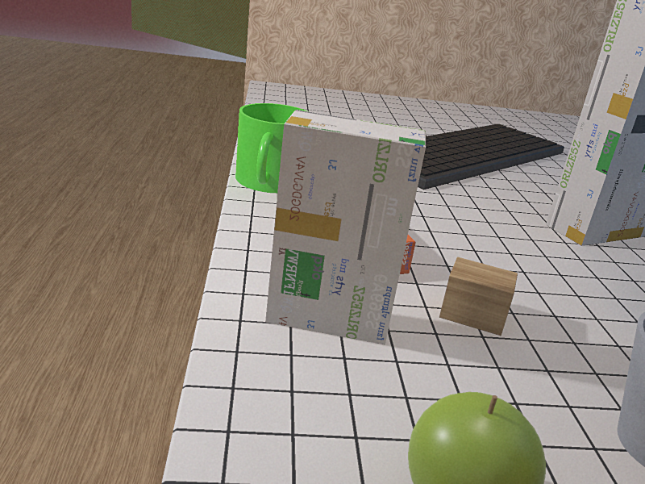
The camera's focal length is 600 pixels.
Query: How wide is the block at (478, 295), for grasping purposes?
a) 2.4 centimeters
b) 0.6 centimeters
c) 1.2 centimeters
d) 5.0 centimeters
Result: d
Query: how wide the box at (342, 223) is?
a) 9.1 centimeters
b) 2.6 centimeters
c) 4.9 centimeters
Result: a
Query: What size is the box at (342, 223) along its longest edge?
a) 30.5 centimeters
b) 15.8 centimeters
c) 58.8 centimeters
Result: b
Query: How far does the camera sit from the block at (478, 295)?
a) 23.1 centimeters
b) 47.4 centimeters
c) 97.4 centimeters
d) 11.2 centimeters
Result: b
